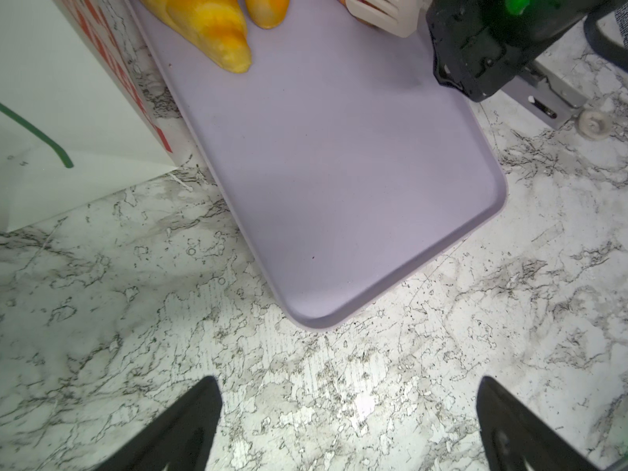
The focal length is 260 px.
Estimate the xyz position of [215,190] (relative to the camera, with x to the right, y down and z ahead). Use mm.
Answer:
(-78, -34, 227)

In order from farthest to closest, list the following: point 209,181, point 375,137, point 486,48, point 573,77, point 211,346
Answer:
point 573,77 → point 375,137 → point 209,181 → point 211,346 → point 486,48

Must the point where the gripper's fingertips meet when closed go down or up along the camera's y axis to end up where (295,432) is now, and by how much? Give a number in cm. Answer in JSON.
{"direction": "down", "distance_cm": 8.9}

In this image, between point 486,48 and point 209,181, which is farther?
point 209,181

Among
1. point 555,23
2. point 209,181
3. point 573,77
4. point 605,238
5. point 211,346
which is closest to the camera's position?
point 555,23

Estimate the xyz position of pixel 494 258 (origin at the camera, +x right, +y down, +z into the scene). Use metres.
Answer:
(0.195, 0.022, 0.262)

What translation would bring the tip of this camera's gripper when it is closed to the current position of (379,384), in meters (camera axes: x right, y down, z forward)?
(0.046, 0.067, 0.128)

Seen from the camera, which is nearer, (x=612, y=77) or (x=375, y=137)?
(x=375, y=137)

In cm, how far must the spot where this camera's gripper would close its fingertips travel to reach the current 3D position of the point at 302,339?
12.9

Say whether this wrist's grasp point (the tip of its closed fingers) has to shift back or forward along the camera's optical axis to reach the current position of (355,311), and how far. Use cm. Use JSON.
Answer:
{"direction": "forward", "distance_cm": 12.1}

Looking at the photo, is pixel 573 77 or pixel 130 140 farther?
pixel 573 77

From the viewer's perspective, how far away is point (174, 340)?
0.667 ft

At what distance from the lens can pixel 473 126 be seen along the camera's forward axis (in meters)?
0.276

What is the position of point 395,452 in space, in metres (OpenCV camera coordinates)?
(0.069, 0.171, 0.212)

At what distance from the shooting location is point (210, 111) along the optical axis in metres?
0.235

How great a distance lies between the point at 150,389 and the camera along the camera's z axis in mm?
196

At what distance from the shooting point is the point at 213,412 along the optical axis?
9.4 cm

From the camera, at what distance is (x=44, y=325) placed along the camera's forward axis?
0.636 ft

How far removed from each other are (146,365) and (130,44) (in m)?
0.233

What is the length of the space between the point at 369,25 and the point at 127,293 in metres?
0.321

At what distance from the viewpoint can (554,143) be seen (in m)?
0.307

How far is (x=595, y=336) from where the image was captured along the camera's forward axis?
0.267m

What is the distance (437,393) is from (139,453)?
23.9 centimetres

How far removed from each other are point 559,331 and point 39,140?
1.475 feet

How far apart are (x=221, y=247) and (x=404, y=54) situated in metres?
0.265

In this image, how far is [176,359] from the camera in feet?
0.660

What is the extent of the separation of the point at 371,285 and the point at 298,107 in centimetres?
16.6
